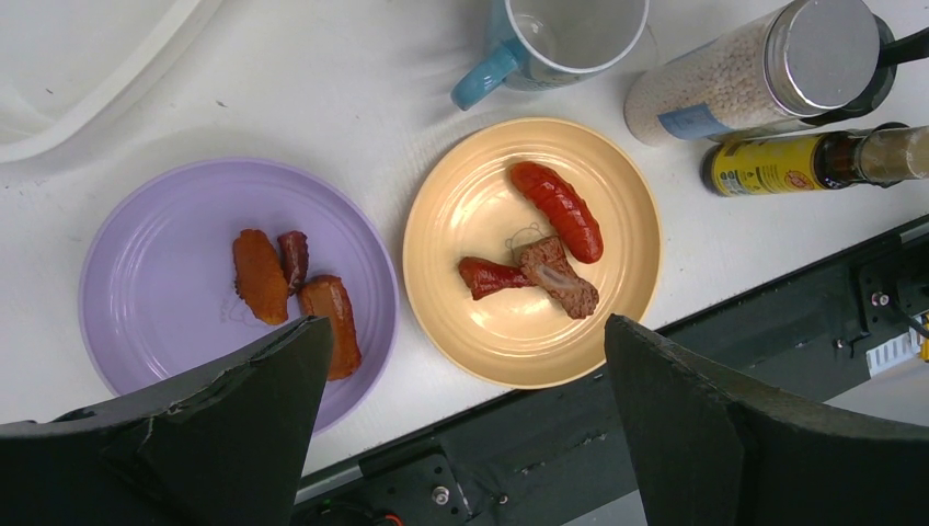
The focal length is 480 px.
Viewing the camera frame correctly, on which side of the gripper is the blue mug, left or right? right
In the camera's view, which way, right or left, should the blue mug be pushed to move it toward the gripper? left
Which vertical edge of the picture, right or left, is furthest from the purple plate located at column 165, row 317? right
